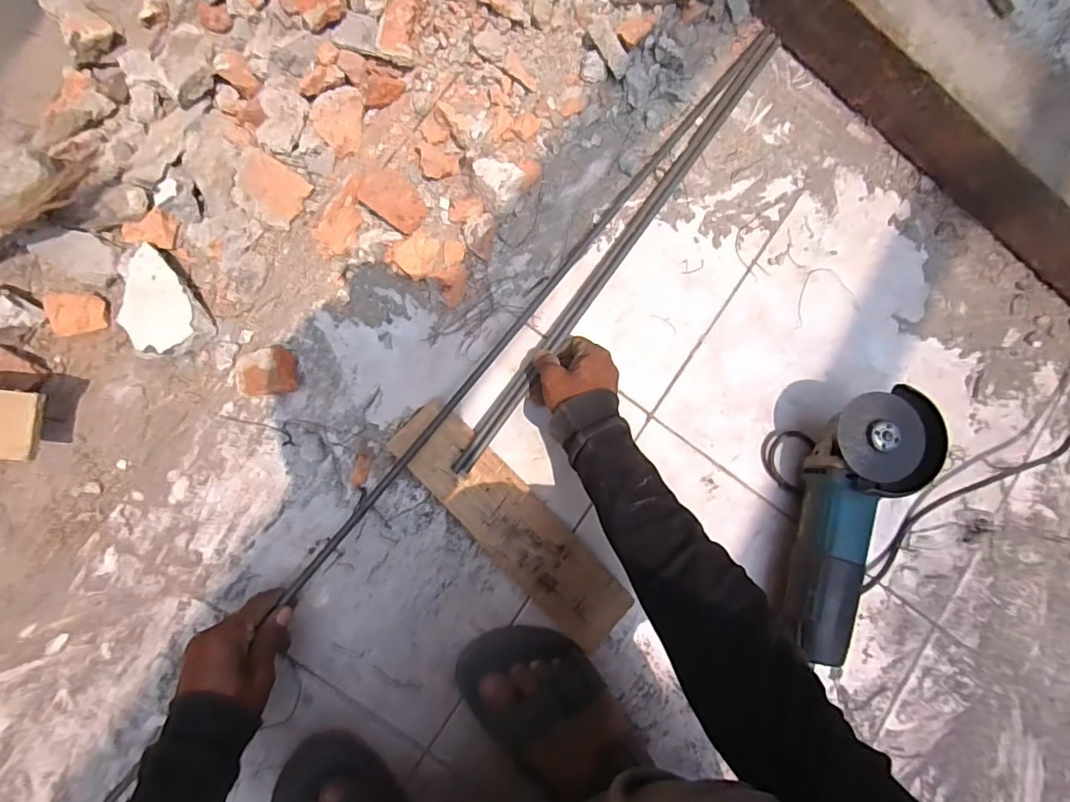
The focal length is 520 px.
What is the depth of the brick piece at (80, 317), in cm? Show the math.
Edges: (45, 314), (109, 314)
Actual size ≈ 6.4 cm
Size in the image = 109 − 45 = 64 px
Depth = focal length × actual size / size in the image = 520 × 6.4 / 64 = 52.0 cm
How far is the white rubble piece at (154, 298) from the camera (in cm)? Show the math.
Edges: (147, 243), (147, 352)
Actual size ≈ 10.6 cm
Size in the image = 352 − 243 = 109 px
Depth = focal length × actual size / size in the image = 520 × 10.6 / 109 = 50.6 cm
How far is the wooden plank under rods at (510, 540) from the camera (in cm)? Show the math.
Edges: (409, 420), (612, 628)
Actual size ≈ 29.4 cm
Size in the image = √((612 − 409)² + (628 − 420)²) = 291 px
Depth = focal length × actual size / size in the image = 520 × 29.4 / 291 = 52.5 cm
